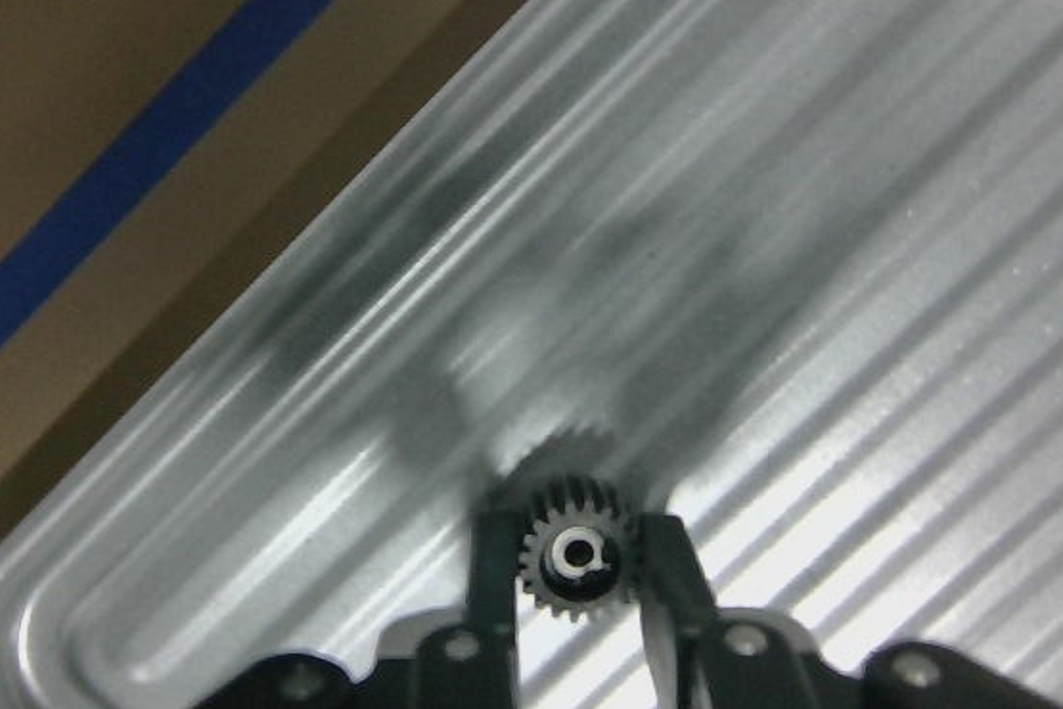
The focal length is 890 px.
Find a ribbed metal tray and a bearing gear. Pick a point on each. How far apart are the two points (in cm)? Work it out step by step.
Ribbed metal tray: at (757, 221), depth ≈ 15.0 cm
Bearing gear: at (577, 548), depth ≈ 15.0 cm
Gap across the image ≈ 6.3 cm
Depth gap = 15.0 − 15.0 = 0.0 cm
Straight-line distance = √(gap across the image² + depth gap²) = √(6.3² + 0.0²) = 6.3 cm
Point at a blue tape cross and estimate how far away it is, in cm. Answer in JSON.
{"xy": [75, 211], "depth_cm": 15.1}
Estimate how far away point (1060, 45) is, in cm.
14.7
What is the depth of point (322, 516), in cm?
15.6
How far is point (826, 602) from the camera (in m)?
0.159
